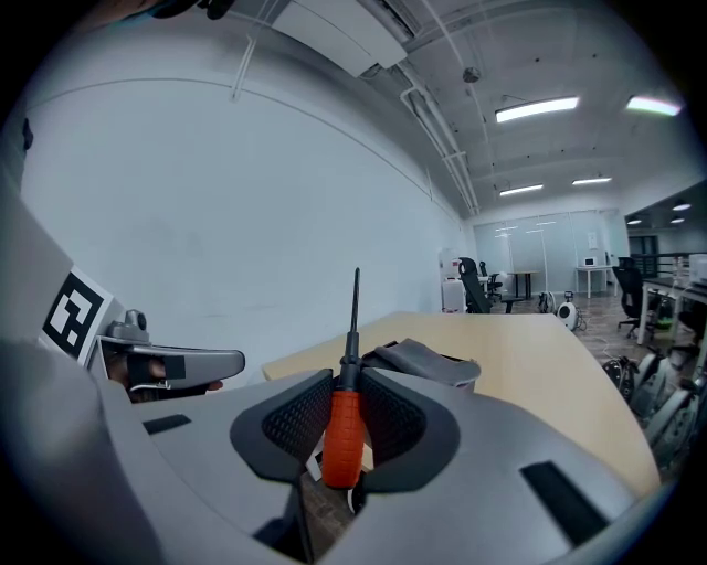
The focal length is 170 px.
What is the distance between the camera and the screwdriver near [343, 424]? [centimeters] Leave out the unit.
8.6
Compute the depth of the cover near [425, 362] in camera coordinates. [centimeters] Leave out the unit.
33.0
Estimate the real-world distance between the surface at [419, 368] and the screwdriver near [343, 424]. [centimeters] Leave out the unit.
28.1
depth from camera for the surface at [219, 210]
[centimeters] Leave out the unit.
49.0
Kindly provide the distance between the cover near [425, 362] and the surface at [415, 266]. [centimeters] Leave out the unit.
131.3
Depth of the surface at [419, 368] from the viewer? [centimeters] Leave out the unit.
31.2
